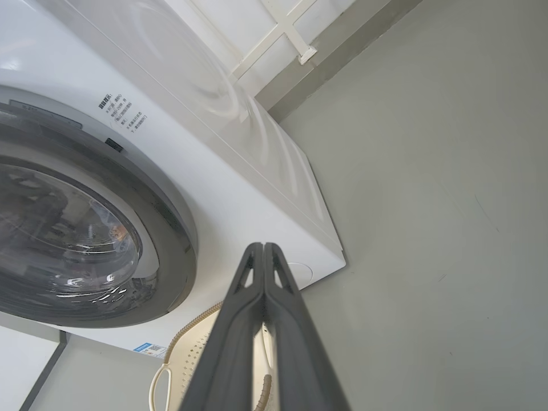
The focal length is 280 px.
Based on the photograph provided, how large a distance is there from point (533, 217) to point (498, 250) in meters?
0.06

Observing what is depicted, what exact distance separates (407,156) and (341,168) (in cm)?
15.2

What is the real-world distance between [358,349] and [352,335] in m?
0.02

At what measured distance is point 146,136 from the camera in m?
0.30

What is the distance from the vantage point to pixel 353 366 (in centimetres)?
41.7

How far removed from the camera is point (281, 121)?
101.2 centimetres

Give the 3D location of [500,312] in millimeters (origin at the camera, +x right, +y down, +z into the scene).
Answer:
(269, 127, 338)

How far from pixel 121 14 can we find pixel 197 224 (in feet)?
0.94

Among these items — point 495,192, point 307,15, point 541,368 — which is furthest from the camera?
point 307,15

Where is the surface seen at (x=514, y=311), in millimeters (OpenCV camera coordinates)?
(279, 124, 329)

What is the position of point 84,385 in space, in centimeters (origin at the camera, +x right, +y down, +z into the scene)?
(-69.8, 66.7, 95.5)

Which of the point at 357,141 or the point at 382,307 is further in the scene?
the point at 357,141

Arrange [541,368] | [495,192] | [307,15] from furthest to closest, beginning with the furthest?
1. [307,15]
2. [495,192]
3. [541,368]

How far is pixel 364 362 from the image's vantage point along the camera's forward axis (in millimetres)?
411

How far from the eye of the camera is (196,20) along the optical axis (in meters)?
0.89

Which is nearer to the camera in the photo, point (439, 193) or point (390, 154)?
point (439, 193)

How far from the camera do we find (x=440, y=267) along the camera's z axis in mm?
411

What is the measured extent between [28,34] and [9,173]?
0.17m

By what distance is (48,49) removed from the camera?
23.9 centimetres

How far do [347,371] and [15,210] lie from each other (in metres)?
0.54

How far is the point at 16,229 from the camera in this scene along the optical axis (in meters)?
0.40

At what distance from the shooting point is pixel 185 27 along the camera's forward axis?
20.16 inches

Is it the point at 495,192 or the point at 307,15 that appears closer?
the point at 495,192
